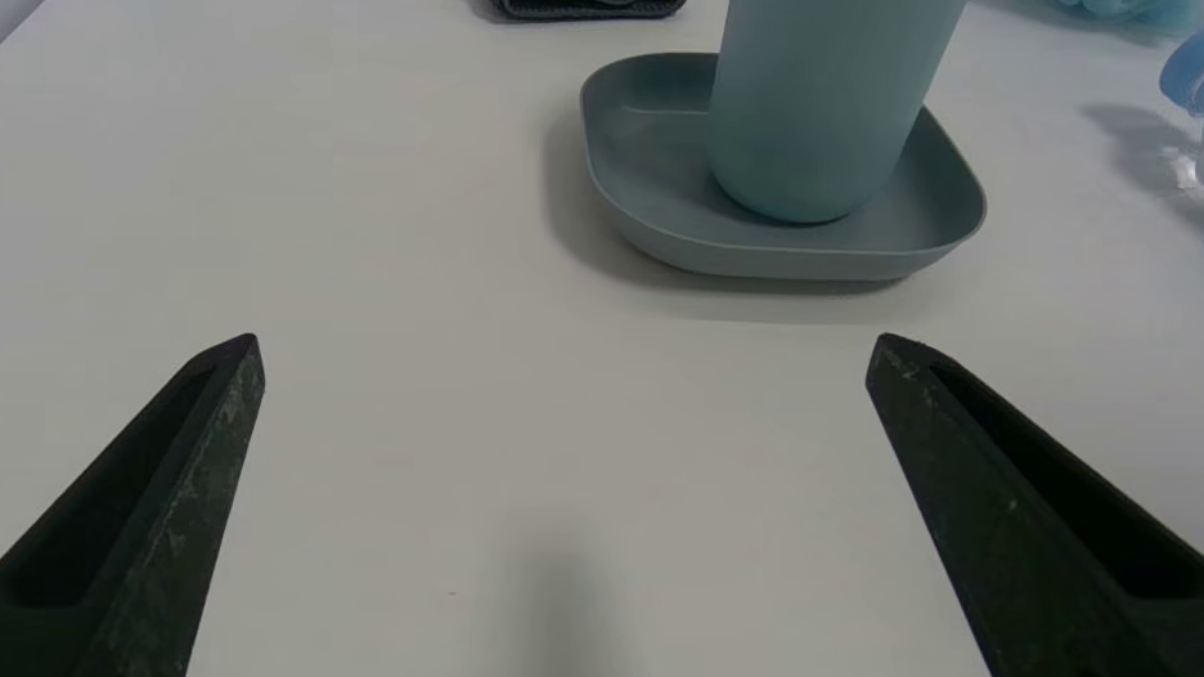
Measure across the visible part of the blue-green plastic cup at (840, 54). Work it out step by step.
Physical size ≈ 6.5 cm
Opposite edges: (725, 32), (934, 73)
Size in the image = sqrt((934 - 725)^2 + (73 - 32)^2) = 213 px
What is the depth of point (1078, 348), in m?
0.255
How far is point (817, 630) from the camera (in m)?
0.188
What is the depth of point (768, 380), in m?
0.244
